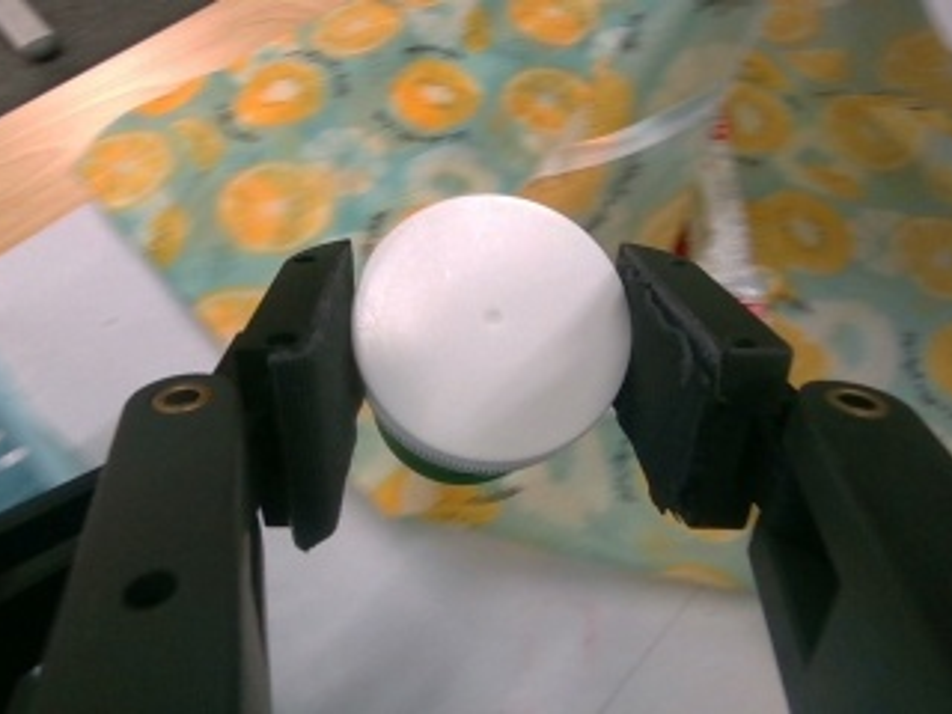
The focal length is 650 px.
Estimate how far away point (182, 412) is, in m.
0.074
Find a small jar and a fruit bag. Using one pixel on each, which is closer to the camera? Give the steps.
Small jar: pixel (492, 349), depth ≈ 9.6 cm
Fruit bag: pixel (435, 90), depth ≈ 32.9 cm
Compare the depths: 9.6 < 32.9
Closer to the camera: small jar
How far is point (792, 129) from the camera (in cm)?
33.6
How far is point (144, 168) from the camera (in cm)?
29.4
